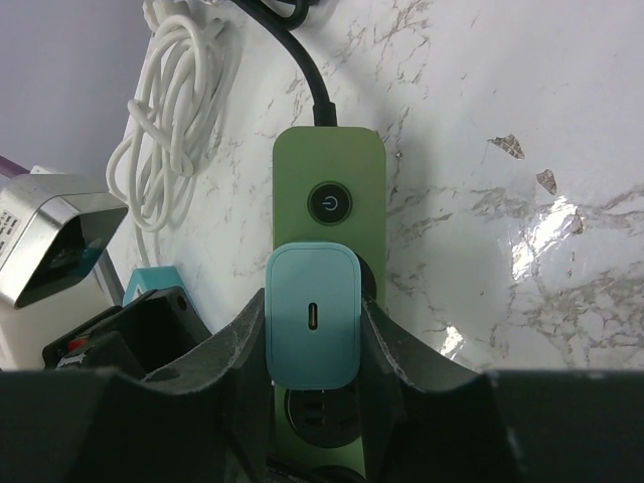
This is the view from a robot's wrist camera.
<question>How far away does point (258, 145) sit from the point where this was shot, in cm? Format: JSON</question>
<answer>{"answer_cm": 25}</answer>
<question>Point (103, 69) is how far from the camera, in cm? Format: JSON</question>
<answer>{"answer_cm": 40}</answer>
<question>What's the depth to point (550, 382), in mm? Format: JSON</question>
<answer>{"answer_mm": 33}</answer>
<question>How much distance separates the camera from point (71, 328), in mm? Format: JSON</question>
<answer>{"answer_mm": 153}</answer>
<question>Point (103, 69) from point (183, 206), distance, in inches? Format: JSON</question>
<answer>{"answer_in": 8}</answer>
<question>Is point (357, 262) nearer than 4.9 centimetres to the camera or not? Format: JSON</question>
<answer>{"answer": false}</answer>
